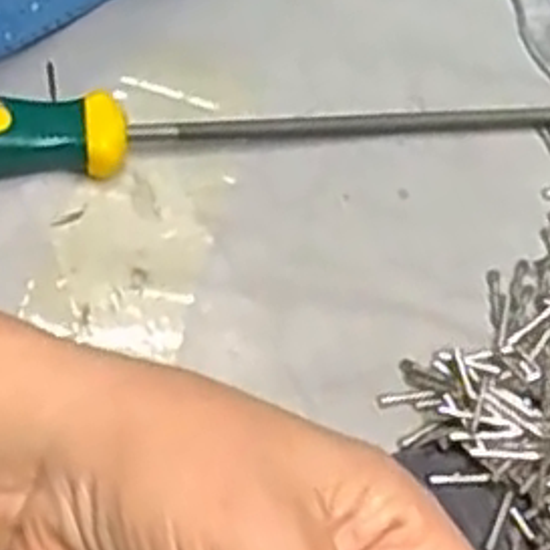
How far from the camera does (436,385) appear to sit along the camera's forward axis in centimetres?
32.6

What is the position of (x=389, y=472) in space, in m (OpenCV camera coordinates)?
(0.023, 0.039, 0.242)

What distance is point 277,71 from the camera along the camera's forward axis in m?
0.376

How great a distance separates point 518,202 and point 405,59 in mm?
65

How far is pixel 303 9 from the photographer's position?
0.393 m

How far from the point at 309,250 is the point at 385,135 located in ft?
0.165

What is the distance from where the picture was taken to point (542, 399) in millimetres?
321

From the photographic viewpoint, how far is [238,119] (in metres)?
0.358

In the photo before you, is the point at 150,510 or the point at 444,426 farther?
the point at 444,426

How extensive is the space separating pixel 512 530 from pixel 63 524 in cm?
12.7

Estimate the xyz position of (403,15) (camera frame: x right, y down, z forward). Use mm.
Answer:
(45, -90, 404)

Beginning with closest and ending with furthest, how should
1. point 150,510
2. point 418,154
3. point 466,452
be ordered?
point 150,510, point 466,452, point 418,154

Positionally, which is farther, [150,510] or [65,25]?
[65,25]

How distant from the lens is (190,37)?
1.253 ft

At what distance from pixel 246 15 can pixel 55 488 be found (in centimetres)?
20.3

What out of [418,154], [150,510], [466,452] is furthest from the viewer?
[418,154]

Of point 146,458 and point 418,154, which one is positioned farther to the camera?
point 418,154

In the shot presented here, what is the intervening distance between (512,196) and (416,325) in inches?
2.22

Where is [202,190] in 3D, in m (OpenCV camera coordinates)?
(-0.022, -0.025, 0.353)

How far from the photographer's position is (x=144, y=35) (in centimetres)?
38.3

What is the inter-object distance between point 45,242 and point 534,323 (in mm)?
141

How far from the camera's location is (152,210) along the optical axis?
0.348m

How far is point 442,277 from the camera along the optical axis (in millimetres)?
346
